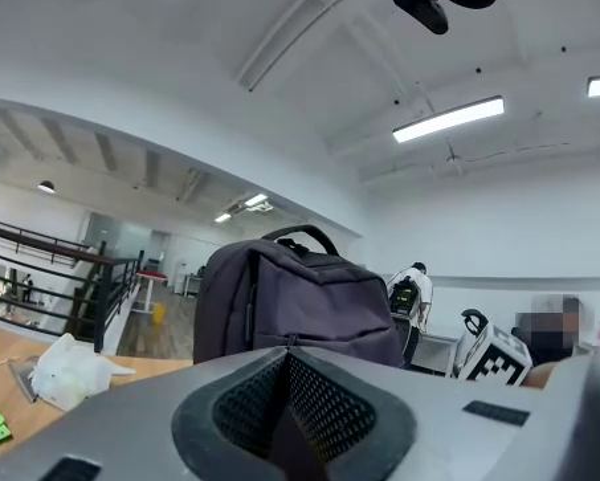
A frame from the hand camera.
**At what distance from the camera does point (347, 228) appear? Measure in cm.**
338.8 cm.

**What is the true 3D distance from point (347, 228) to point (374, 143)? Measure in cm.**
143.4 cm.

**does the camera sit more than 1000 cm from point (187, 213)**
No.

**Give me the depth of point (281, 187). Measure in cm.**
252.4 cm.

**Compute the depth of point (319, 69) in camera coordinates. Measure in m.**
1.964 m.

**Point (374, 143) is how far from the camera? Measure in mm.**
2905 mm.

